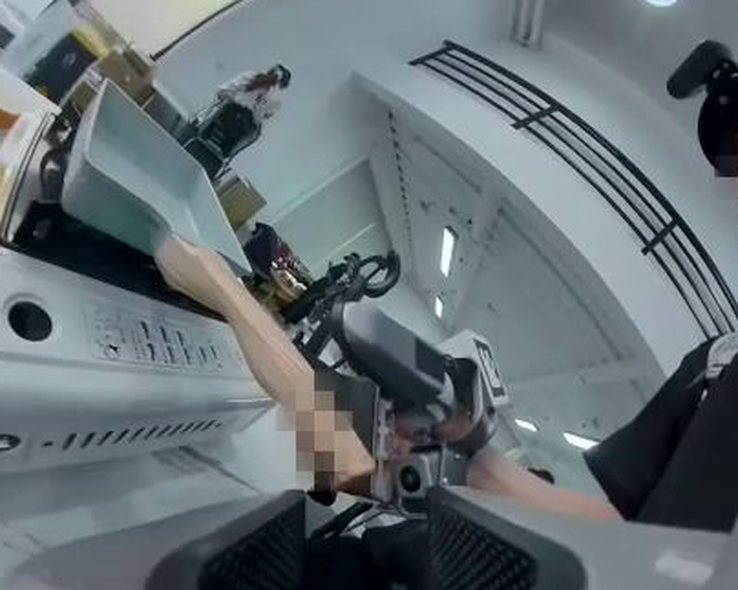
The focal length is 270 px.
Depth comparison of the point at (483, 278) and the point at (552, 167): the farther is the point at (483, 278).
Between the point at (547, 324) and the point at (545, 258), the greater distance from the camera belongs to the point at (547, 324).
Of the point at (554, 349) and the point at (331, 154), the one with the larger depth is the point at (331, 154).
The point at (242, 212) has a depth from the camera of 322 cm.
